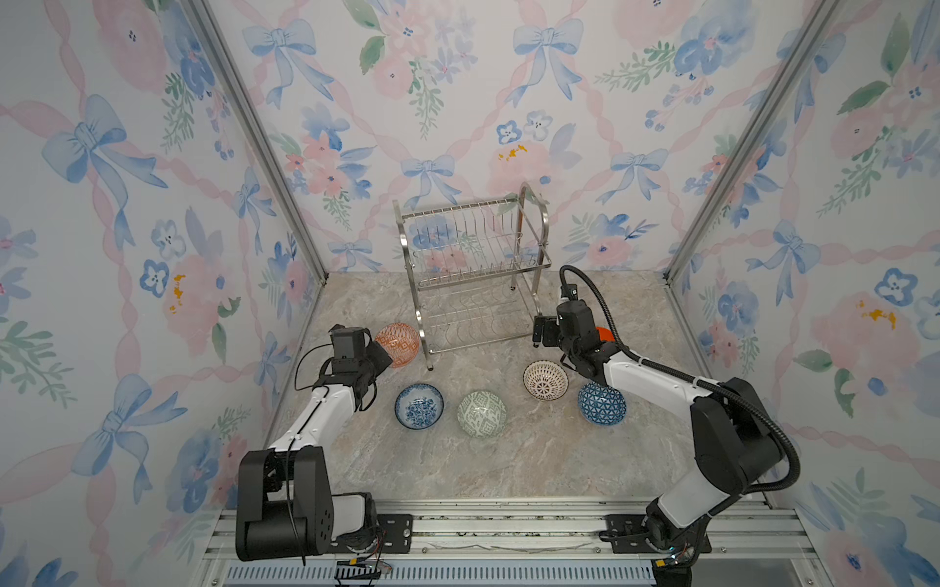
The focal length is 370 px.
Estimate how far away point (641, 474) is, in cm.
83.6
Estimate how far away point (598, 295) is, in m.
0.64
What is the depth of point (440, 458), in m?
0.86
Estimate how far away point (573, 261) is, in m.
1.23
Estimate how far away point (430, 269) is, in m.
1.25
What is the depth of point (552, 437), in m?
0.89
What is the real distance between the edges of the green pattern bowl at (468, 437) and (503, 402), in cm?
11.5
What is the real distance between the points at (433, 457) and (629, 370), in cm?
50.0
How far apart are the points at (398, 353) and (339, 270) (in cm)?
48.6
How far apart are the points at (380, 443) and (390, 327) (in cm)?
28.0
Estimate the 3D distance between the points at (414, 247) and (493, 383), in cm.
50.8
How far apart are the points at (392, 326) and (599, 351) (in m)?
0.51
